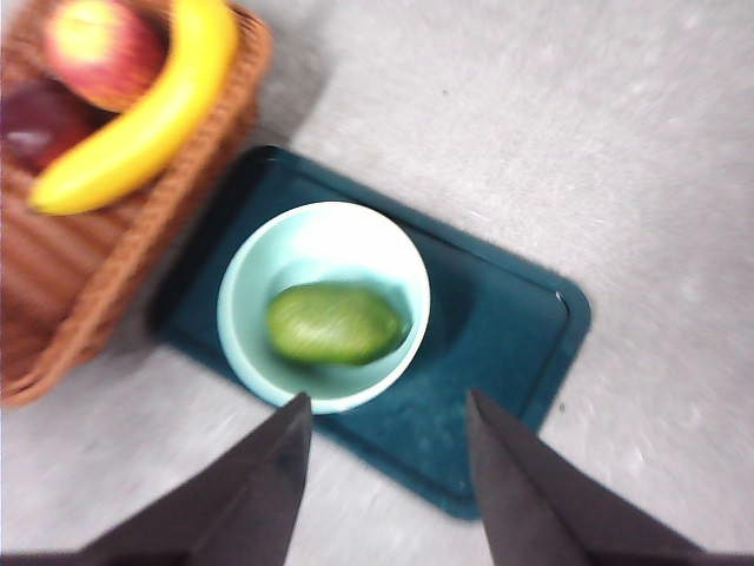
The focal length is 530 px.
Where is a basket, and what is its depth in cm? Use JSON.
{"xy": [74, 270], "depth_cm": 38.8}
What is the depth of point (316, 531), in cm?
32.9
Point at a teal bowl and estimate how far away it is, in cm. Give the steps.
Location: (315, 242)
Endpoints: (323, 203), (323, 413)
Size in the image = 413 − 203 = 210 px
Actual size ≈ 12.1 cm
Depth = focal length × actual size / size in the image = 530 × 12.1 / 210 = 30.5 cm
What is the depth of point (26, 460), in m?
0.369
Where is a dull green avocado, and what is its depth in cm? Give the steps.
Location: (321, 323)
Endpoints: (267, 319), (404, 326)
Size in the image = √((404 − 267)² + (326 − 319)²) = 137 px
Actual size ≈ 8.0 cm
Depth = focal length × actual size / size in the image = 530 × 8.0 / 137 = 30.9 cm
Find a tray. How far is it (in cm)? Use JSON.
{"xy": [509, 321], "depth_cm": 33.8}
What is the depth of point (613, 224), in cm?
34.7
